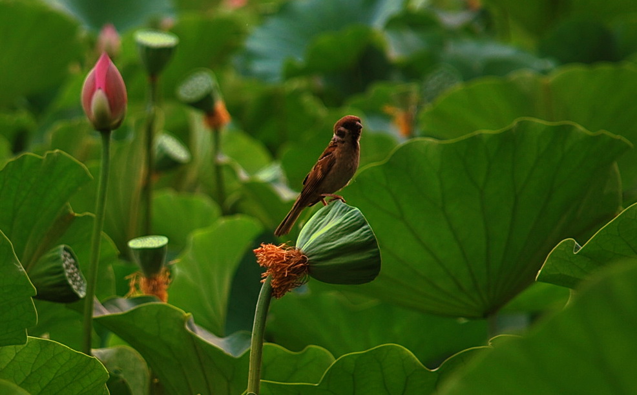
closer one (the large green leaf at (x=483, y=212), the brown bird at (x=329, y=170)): the brown bird
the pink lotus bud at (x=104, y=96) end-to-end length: 0.3 ft
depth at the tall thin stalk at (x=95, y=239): 4.2 ft
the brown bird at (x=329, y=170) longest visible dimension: 0.4 ft
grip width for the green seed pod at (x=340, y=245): 0.3 ft
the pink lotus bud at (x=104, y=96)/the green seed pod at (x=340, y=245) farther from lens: the pink lotus bud
